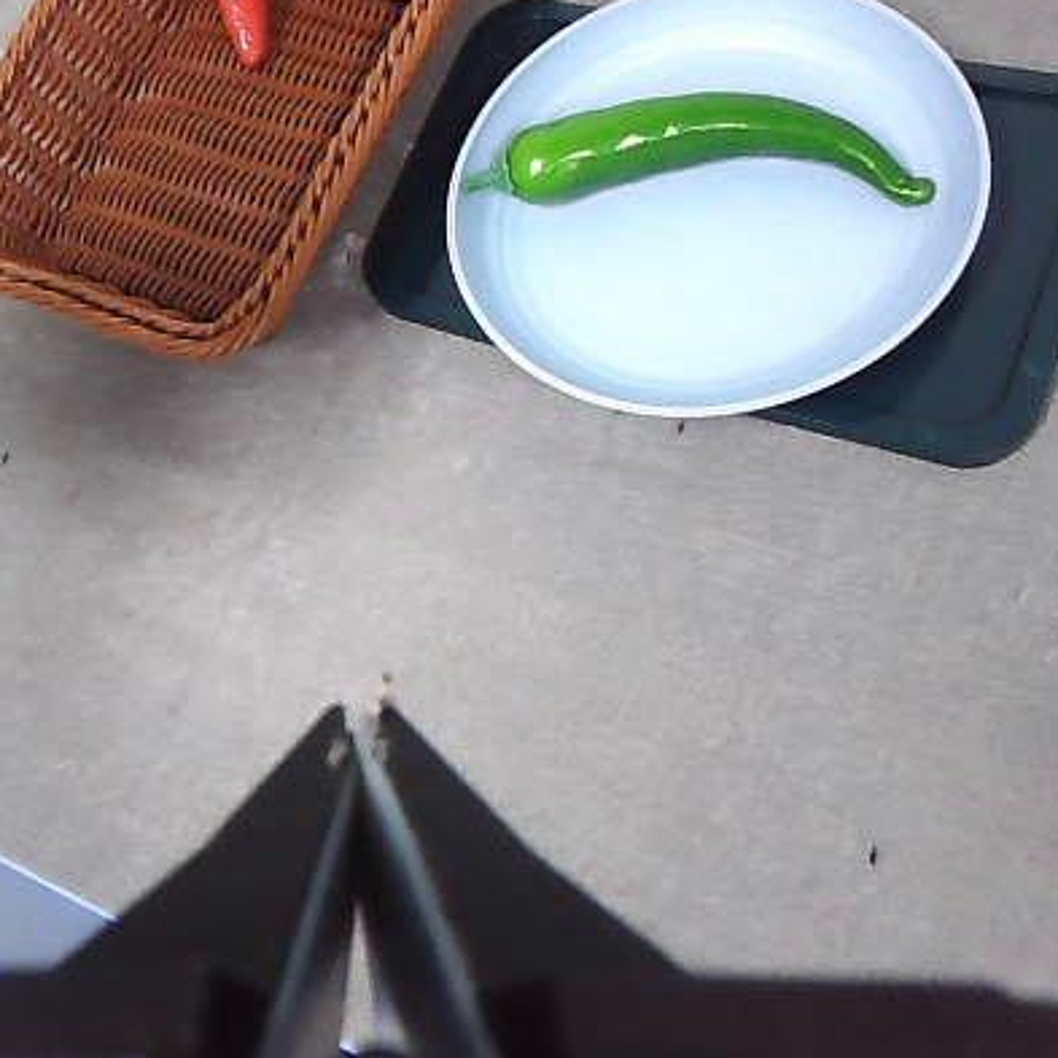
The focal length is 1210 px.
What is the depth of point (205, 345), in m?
0.47
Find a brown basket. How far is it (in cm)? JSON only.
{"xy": [138, 184], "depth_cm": 57.7}
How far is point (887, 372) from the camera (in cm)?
44.9
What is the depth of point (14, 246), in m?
0.58
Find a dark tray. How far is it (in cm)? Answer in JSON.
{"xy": [959, 397], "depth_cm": 43.8}
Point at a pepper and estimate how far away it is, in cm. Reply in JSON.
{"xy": [582, 154], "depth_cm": 48.3}
